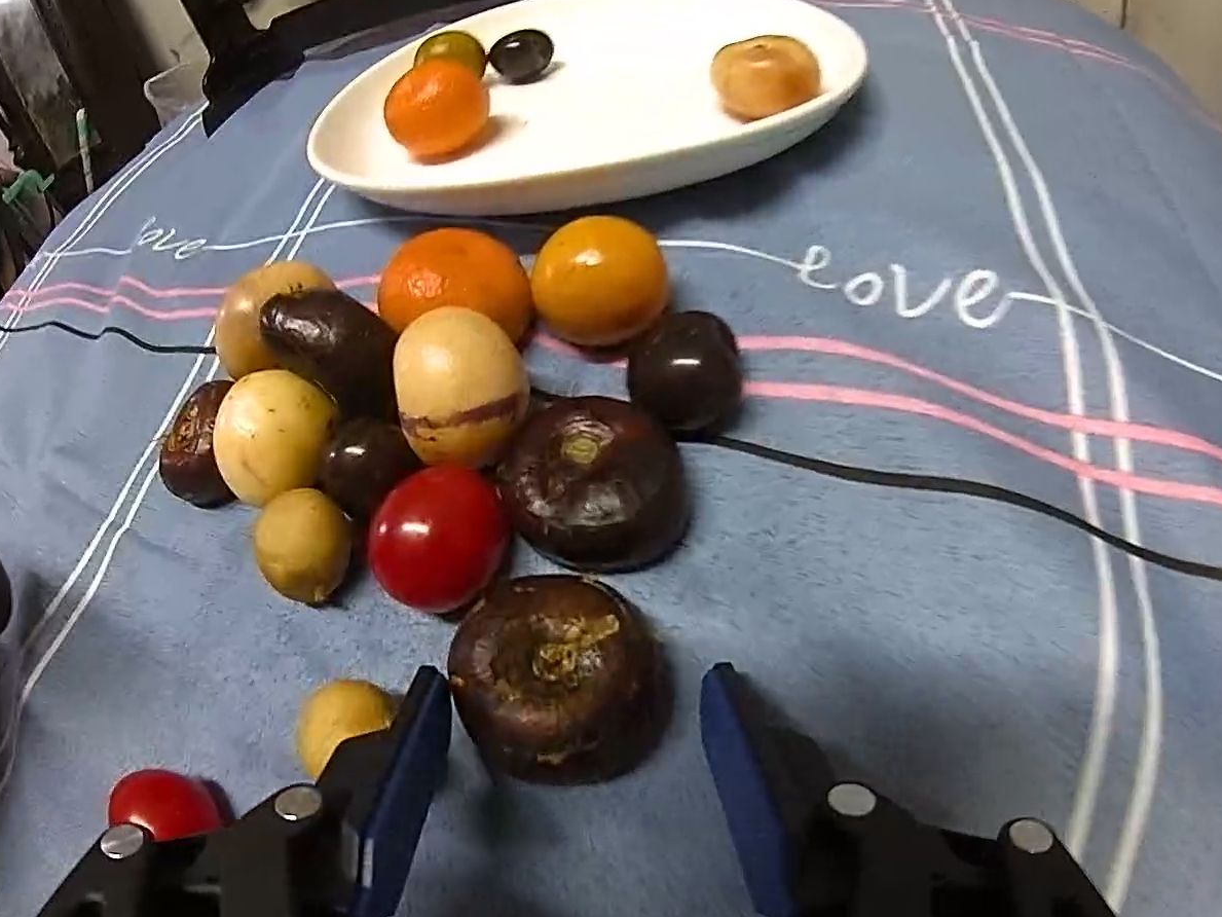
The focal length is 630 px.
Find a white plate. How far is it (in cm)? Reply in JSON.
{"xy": [623, 120], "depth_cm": 23.2}
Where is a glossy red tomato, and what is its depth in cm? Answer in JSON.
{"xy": [440, 533], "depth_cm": 12.9}
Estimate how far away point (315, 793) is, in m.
0.075
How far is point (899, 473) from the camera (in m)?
0.134
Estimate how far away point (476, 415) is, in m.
0.136
